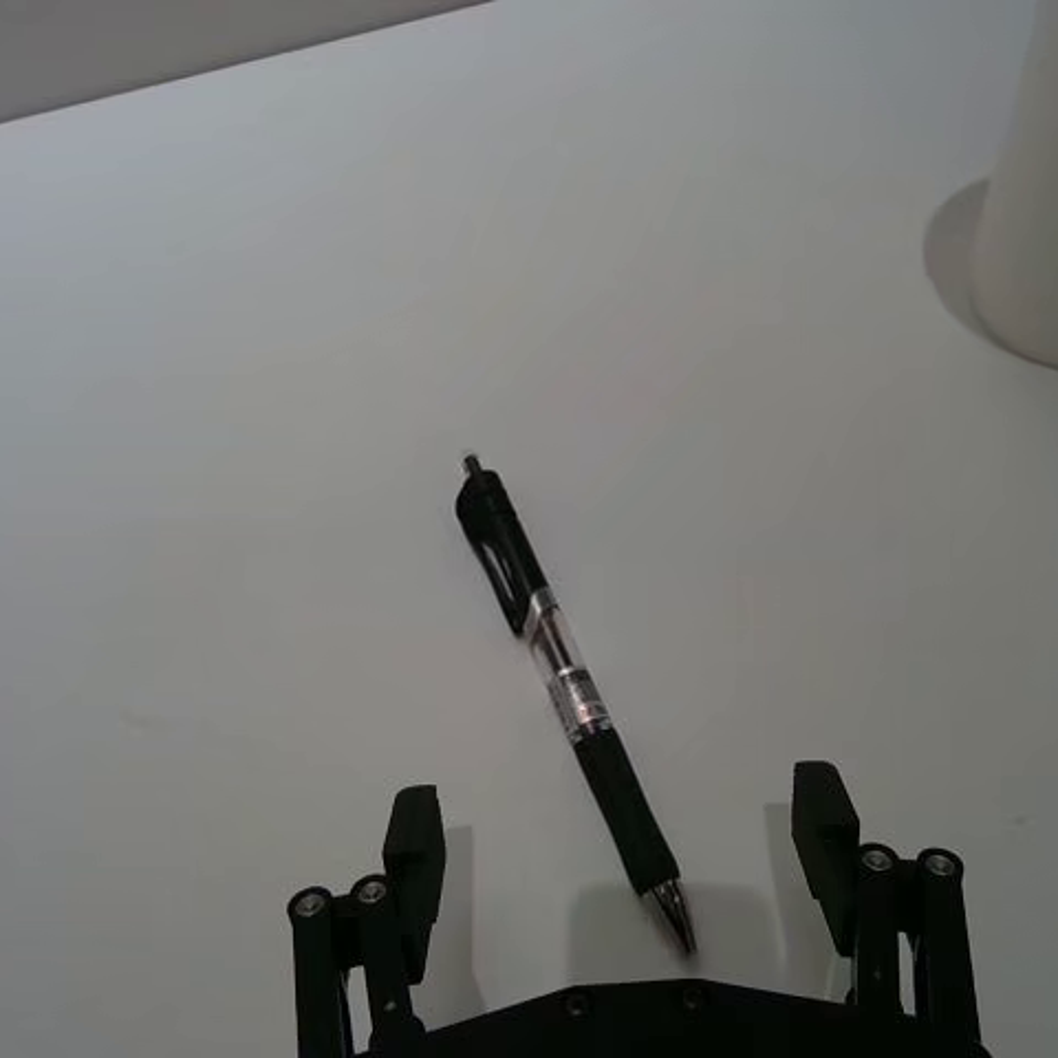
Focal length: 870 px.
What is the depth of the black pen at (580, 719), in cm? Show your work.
Actual span ≈ 14.2 cm
Edges: (463, 462), (687, 953)
Span in the image = √((687 − 463)² + (953 − 462)²) = 540 px
Depth = focal length × actual span ÷ span in the image = 870 × 14.2 ÷ 540 = 22.9 cm
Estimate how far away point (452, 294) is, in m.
0.30
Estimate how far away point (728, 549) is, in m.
0.25
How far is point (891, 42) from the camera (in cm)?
35.8
